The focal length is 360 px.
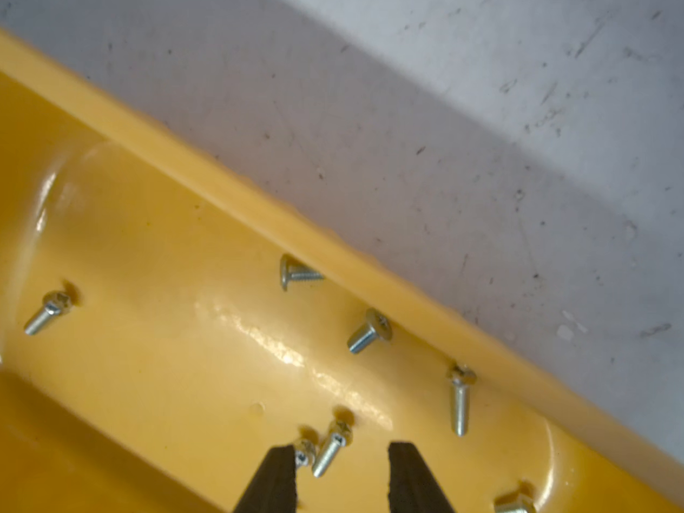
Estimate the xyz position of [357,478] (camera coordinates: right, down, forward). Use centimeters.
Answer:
(0.6, 8.3, 14.6)

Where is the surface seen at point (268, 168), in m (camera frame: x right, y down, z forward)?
(-0.026, -0.029, 0.128)

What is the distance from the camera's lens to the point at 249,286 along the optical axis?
13.7cm

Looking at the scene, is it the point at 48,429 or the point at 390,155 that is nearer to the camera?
the point at 390,155

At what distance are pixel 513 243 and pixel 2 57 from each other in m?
0.136

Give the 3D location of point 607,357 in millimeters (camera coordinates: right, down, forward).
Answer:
(92, 33, 127)

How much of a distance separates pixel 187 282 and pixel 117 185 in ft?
0.137

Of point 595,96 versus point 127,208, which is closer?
point 595,96

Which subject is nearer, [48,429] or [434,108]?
[434,108]

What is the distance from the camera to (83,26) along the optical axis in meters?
0.126

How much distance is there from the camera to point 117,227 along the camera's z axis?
138 millimetres

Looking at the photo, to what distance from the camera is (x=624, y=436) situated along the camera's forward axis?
0.066m

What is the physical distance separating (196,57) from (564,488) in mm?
194

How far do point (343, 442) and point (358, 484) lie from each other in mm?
20

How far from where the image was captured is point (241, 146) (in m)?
0.128

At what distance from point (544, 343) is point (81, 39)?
0.625 ft

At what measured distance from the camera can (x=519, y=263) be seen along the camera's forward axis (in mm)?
125

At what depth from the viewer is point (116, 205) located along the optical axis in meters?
0.137

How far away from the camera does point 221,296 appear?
13.9 centimetres

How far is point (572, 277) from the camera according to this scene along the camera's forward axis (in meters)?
0.124

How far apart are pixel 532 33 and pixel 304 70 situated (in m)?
0.072
